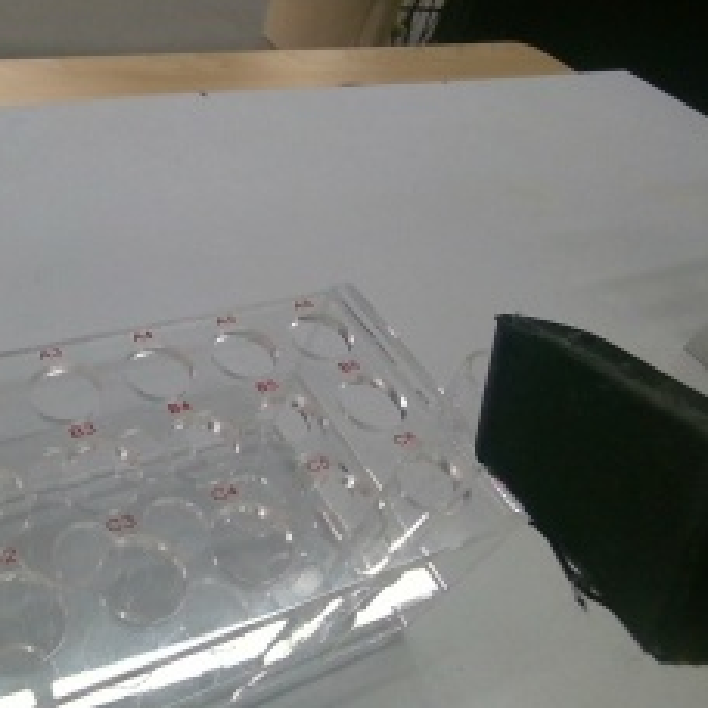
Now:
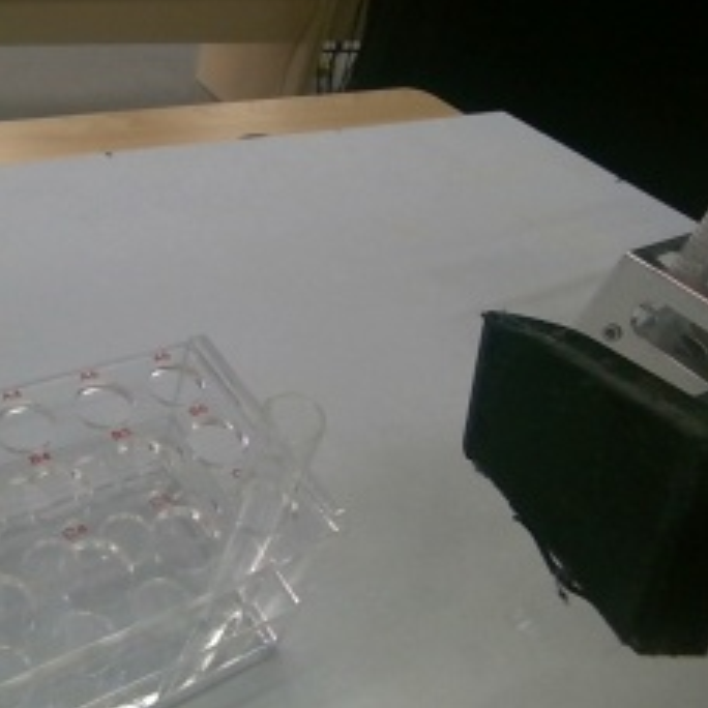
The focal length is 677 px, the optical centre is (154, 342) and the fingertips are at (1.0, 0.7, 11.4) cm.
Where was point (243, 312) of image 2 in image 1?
[352, 267]
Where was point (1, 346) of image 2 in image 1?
[94, 289]
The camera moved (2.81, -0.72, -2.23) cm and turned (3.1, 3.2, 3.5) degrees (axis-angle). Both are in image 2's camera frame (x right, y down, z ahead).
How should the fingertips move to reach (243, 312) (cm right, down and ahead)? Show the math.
Same point in image 1: (352, 267)
Lens distortion: small
Corrected for the turn = (352, 267) rotated by (-3.1, -3.2, -3.5) degrees = (307, 294)
Disparity in x = 307 − 243 = 64 px
Pixels from centre = 307 − 154 = 153 px
Depth = (focal length × move right − pixels from centre × move ahead) / disparity = (677 × 2.81 − 153 × (-2.23)) / 64 = (1902.37 − (-341.19)) / 64 = 2243.56 / 64 = 35.1 cm
Right of the camera = (x − centre x) × depth / focal length = (243 − 154) × 35.1 / 677 = 4.6 cm
Down from the camera = (y − centre y) × depth / focal length = (312 − 342) × 35.1 / 677 = -1.6 cm
From the fingertips = (right, down, depth) − fingertips = (4.6, -1.6, 35.1) − (1.0, 0.7, 11.4) = (3.6, -2.3, 23.7) cm
If I closed now, would that point be between the fingertips? no
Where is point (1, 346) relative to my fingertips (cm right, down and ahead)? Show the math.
Same point in image 1: (94, 289)
Lens distortion: small
Corrected for the turn = (94, 289) rotated by (-3.1, -3.2, -3.5) degrees = (54, 330)
Disparity in x = 54 − 1 = 53 px
Pixels from centre = 54 − 154 = -100 px
Depth = (focal length × move right − pixels from centre × move ahead) / disparity = (677 × 2.81 − (-100) × (-2.23)) / 53 = (1902.37 − 223) / 53 = 1679.37 / 53 = 31.7 cm
Right of the camera = (x − centre x) × depth / focal length = (1 − 154) × 31.7 / 677 = -7.2 cm
Down from the camera = (y − centre y) × depth / focal length = (346 − 342) × 31.7 / 677 = 0.2 cm
From the fingertips = (right, down, depth) − fingertips = (-7.2, 0.2, 31.7) − (1.0, 0.7, 11.4) = (-8.2, -0.5, 20.3) cm
If I closed now, would that point be between the fingertips? no
